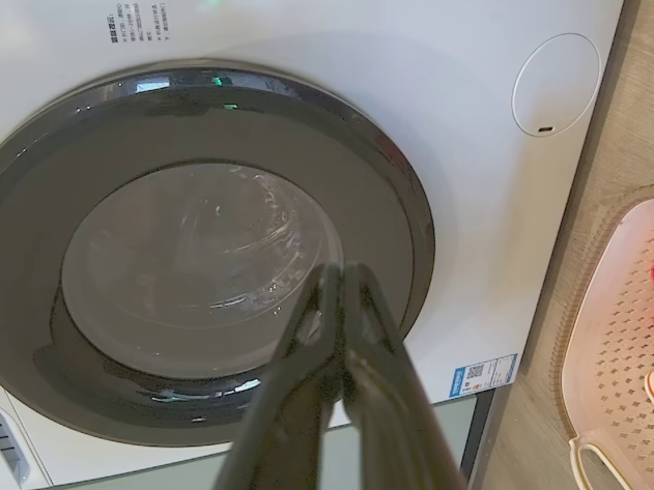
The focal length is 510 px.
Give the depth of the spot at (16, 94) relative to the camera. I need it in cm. 41.0 centimeters.
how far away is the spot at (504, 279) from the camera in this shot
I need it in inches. 26.6 inches.
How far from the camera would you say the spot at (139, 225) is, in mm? 518 millimeters.
